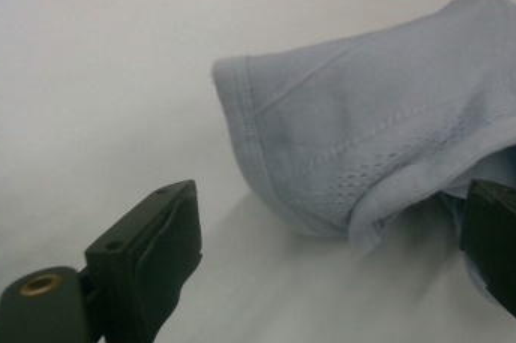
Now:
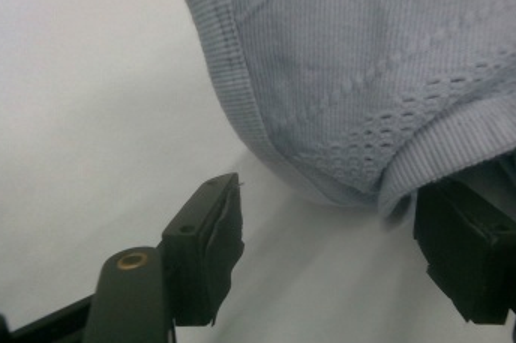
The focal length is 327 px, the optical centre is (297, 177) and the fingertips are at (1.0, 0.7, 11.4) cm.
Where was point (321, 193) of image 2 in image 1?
[308, 227]
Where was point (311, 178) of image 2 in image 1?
[301, 216]
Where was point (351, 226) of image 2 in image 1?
[329, 252]
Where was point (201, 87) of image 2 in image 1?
[211, 139]
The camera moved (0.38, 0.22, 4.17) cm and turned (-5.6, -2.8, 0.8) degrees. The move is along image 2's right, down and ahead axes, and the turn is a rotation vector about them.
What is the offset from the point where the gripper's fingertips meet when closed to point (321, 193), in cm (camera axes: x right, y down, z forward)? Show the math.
In image 1: (308, 227)
Lens distortion: small
Without the rotation = (308, 227) rotated by (5.6, 2.8, -0.8) degrees = (324, 194)
Parallax in x = 324 - 321 = 3 px, too small to triangulate
Depth by eye ≈ 12.1 cm
Right of the camera = (x - centre x) * depth / focal length = (321 - 297) * 12.1 / 327 = 0.9 cm
Down from the camera = (y - centre y) * depth / focal length = (193 - 177) * 12.1 / 327 = 0.6 cm
Offset = (right, down, depth) - fingertips = (0.9, 0.6, 12.1) - (1.0, 0.7, 11.4) = (-0.1, -0.1, 0.7) cm
Between the fingers? maybe
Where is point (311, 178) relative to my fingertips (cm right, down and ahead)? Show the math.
In image 1: (301, 216)
Lens distortion: small
Without the rotation = (301, 216) rotated by (5.6, 2.8, -0.8) degrees = (317, 184)
Parallax in x = 317 - 311 = 6 px, too small to triangulate
Depth by eye ≈ 11.2 cm
Right of the camera = (x - centre x) * depth / focal length = (311 - 297) * 11.2 / 327 = 0.5 cm
Down from the camera = (y - centre y) * depth / focal length = (178 - 177) * 11.2 / 327 = 0.0 cm
Offset = (right, down, depth) - fingertips = (0.5, 0.0, 11.2) - (1.0, 0.7, 11.4) = (-0.5, -0.7, -0.2) cm
Between the fingers? yes
